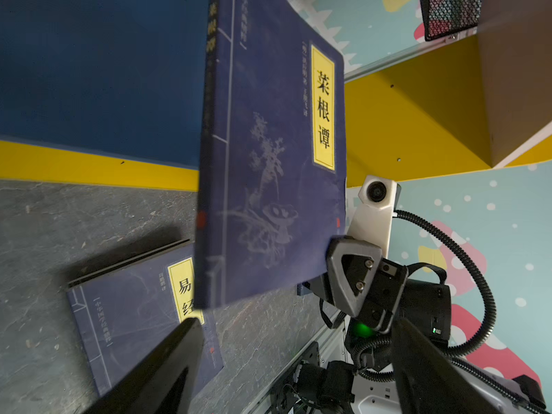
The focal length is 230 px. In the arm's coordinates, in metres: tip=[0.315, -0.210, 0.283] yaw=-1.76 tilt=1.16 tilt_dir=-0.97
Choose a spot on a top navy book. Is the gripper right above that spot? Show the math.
Top navy book: pixel (273, 134)
Spot straight below the gripper: (79, 292)
Gap right in the picture ≈ 0.007 m
Gap up in the picture ≈ 0.093 m
Picture right, in the arm's axes = (cos(yaw), sin(yaw)) = (cos(-1.76), sin(-1.76)) = (-0.188, -0.982)
Picture up, in the arm's axes = (-sin(yaw), cos(yaw)) = (0.982, -0.188)
Move = gap right × picture right + gap up × picture up = 0.007 × (-0.188, -0.982) + 0.093 × (0.982, -0.188) = (0.090, -0.024) m
New position = tip + move = (0.315, -0.210) + (0.090, -0.024) = (0.405, -0.234) m
Distance to move = √(0.090² + (-0.024)²) = 0.093 m
Lined up (within 0.02 m)? 0.093 ≥ 0.02, so no
